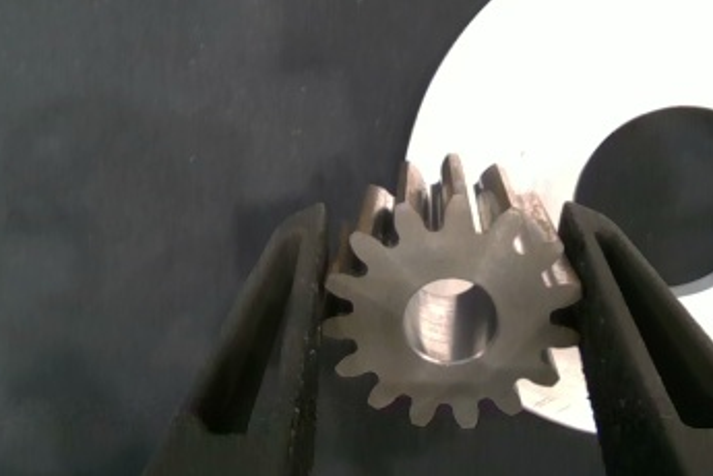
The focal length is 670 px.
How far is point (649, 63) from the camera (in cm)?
16.1
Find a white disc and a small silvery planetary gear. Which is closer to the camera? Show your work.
White disc: at (629, 30), depth ~ 15.8 cm
Small silvery planetary gear: at (497, 278), depth ~ 10.4 cm
Depths: 10.4 < 15.8
Closer: small silvery planetary gear
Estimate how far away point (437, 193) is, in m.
0.117
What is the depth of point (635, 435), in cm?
8.5
